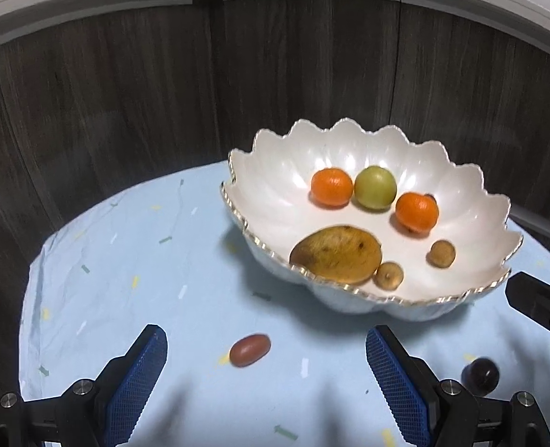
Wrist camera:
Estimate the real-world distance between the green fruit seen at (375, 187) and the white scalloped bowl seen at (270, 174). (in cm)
~11.2 centimetres

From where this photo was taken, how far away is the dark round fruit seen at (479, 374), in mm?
145 millimetres, roughly.

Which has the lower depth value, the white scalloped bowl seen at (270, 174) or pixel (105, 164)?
Should be the white scalloped bowl seen at (270, 174).

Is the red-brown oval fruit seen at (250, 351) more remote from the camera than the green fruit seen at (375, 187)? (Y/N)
N

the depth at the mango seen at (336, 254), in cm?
19.4 centimetres or so.

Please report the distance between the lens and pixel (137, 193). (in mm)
Its depth is about 352 millimetres.

